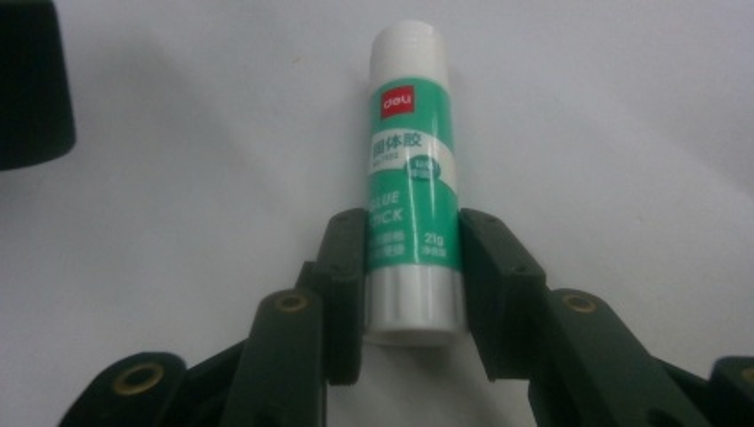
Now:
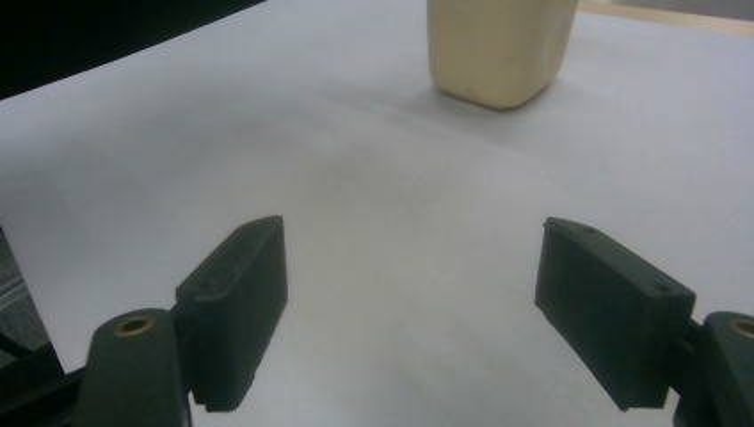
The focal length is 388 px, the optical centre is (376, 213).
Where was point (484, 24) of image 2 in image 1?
out of view
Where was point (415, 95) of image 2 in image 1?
out of view
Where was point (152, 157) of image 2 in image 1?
[153, 236]
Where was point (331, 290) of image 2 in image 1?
out of view
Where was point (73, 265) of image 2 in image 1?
out of view
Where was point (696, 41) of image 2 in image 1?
out of view
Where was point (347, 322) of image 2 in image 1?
out of view
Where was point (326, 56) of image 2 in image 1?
out of view
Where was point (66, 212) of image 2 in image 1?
out of view
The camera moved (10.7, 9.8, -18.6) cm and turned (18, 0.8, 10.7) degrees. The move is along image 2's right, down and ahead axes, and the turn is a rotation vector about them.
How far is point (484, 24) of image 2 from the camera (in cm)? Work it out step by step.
Same point in image 1: out of view, so can't triangulate
Depth ≈ 24.2 cm
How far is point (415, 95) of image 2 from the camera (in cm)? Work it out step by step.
Same point in image 1: out of view, so can't triangulate
Depth ≈ 31.4 cm
